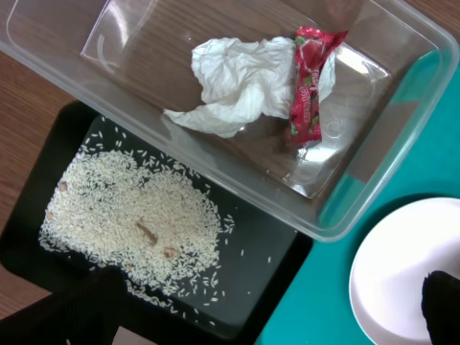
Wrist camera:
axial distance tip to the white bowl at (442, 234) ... 0.21 meters
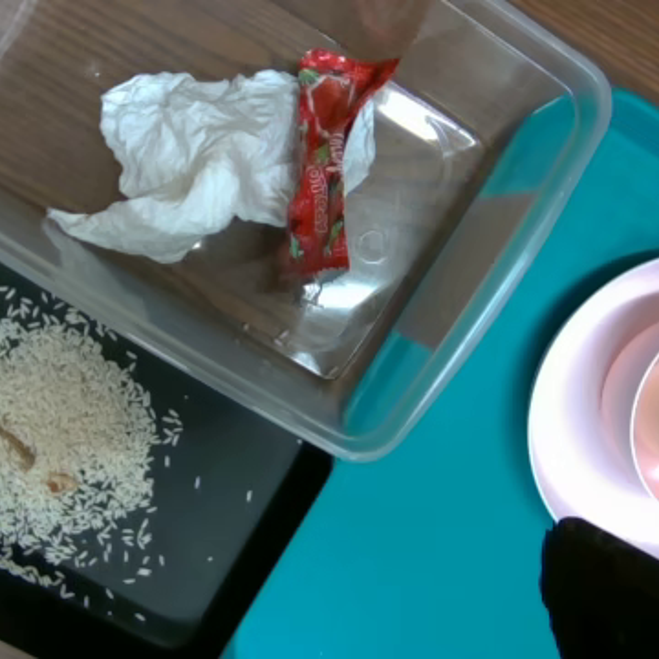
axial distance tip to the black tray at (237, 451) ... 0.21 meters
